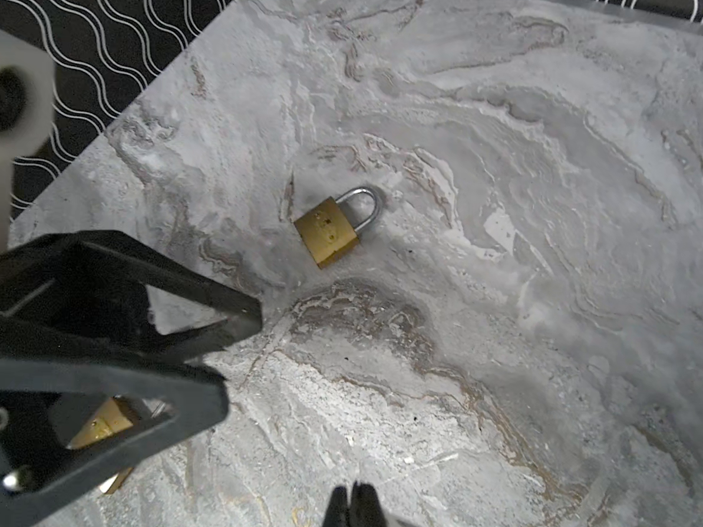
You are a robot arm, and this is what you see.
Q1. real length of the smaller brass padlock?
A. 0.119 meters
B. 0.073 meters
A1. B

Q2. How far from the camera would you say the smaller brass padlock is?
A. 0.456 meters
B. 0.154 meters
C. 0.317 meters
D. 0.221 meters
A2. C

